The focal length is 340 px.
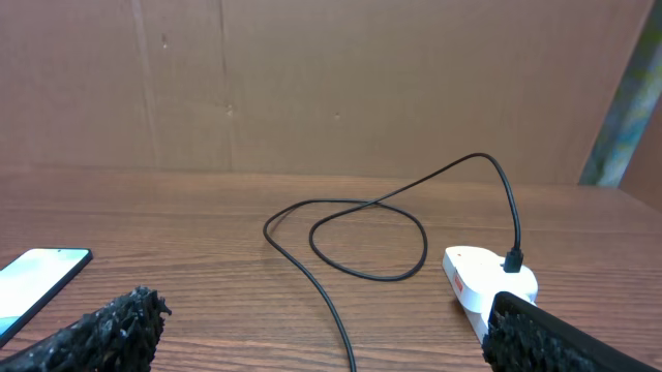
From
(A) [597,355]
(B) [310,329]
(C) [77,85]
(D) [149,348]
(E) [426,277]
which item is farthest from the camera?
(C) [77,85]

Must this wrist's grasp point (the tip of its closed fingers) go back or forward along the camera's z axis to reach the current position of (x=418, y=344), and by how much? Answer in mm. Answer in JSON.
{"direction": "forward", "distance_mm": 205}

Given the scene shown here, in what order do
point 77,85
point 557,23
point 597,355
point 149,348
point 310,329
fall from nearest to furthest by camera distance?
1. point 597,355
2. point 149,348
3. point 310,329
4. point 557,23
5. point 77,85

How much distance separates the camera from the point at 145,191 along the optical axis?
0.55 m

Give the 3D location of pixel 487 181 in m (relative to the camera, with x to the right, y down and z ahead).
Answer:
(0.302, -0.006, 0.634)

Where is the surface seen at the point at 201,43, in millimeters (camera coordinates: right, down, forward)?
(-209, -232, 549)

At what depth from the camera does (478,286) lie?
30.0cm

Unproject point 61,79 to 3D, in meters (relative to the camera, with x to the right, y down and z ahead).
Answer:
(-0.460, -0.182, 0.573)

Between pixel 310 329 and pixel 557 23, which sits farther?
pixel 557 23

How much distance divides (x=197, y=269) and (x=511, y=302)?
0.36m

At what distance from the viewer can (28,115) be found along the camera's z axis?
1.964ft

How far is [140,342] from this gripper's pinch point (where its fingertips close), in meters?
0.05

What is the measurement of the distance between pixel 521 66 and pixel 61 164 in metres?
0.85

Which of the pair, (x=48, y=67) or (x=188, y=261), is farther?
(x=48, y=67)

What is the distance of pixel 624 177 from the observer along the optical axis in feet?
2.06

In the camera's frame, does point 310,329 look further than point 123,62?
No

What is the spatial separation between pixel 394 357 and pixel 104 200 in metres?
0.48

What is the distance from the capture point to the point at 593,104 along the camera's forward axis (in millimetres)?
582

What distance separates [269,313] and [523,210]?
1.426ft

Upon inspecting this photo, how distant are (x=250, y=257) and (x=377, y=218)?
193mm

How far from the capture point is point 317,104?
1.927ft

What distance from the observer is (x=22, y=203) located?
1.658 ft

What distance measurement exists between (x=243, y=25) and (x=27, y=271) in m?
0.43

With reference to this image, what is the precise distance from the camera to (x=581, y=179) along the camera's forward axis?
2.094 feet

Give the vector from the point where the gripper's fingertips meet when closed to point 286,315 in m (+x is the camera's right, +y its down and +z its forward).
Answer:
(-0.041, 0.093, 0.231)

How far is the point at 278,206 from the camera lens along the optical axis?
52.0cm

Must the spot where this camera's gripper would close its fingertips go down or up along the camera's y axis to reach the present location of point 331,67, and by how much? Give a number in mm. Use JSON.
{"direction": "up", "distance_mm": 231}
